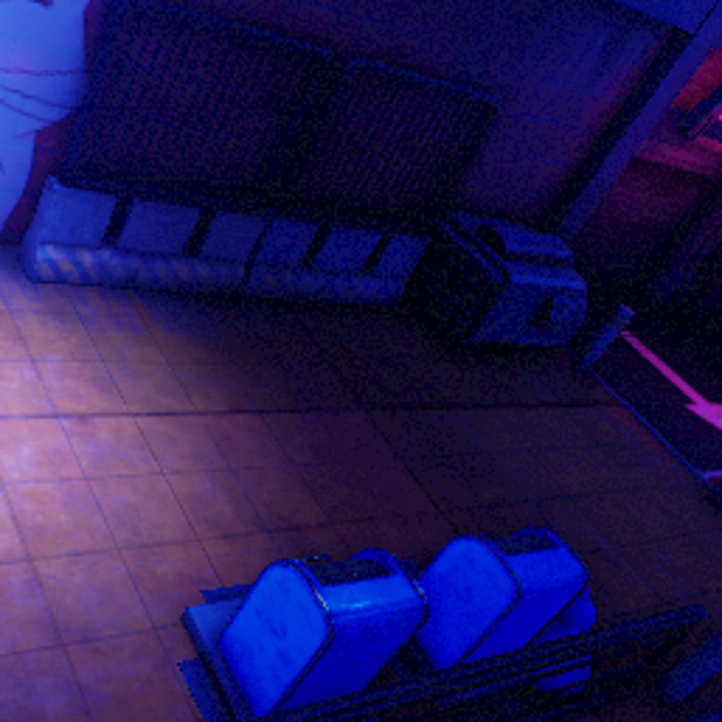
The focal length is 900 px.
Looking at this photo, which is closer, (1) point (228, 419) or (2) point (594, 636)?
(2) point (594, 636)

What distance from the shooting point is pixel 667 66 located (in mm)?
12363

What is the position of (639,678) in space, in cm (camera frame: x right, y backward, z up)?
(232, -834, -277)

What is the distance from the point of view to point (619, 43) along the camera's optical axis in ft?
39.1

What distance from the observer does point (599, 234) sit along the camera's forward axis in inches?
626

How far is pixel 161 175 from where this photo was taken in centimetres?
870

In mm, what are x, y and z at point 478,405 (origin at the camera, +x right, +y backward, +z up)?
(1279, -10930, -535)

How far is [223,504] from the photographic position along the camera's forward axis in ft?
24.0

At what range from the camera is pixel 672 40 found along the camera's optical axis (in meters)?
12.3

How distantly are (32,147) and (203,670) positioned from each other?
16.9 feet

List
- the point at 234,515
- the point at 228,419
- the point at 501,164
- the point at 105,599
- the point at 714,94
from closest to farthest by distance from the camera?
the point at 105,599 < the point at 234,515 < the point at 228,419 < the point at 501,164 < the point at 714,94

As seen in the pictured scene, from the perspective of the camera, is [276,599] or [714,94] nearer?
[276,599]

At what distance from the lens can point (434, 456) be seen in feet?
31.3

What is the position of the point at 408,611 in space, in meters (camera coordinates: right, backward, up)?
(0.25, -5.69, -1.55)

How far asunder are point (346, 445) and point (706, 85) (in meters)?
8.08

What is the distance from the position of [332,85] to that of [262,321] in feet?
8.65

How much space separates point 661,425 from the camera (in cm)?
1358

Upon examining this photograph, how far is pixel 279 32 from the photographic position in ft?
29.3

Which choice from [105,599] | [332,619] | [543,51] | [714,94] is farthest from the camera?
[714,94]

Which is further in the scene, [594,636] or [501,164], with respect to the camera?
[501,164]

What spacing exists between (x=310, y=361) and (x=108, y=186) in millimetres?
2896

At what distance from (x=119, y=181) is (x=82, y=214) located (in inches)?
19.3

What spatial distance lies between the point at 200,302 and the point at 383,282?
9.00 ft
